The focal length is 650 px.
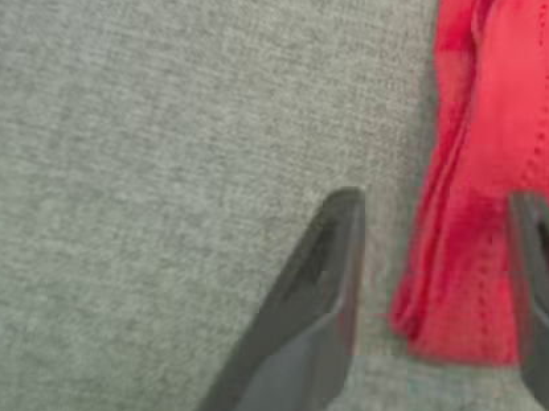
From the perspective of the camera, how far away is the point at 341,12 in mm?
128

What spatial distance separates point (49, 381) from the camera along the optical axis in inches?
4.13

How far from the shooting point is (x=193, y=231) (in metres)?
0.11

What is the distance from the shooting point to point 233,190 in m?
0.12

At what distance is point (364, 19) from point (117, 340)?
0.246 ft

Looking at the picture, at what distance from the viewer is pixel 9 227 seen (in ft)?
0.36

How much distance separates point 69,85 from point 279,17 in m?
0.04

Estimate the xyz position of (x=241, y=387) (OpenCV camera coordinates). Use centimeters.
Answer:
(-0.3, 2.0, 7.3)

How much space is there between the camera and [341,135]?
120mm

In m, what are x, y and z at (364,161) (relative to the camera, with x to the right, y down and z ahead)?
(0.017, -0.008, 0.119)

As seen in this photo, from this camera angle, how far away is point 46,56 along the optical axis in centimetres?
11.9

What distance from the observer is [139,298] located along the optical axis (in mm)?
109

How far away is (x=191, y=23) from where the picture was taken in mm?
124

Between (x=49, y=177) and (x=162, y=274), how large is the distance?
0.02m

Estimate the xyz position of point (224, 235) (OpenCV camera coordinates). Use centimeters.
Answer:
(-0.8, 0.5, 11.3)
